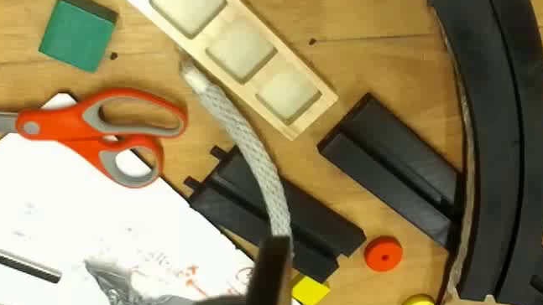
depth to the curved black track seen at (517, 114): 486 mm
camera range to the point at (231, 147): 517 mm
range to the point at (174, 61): 479 mm
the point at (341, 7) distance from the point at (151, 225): 240 mm
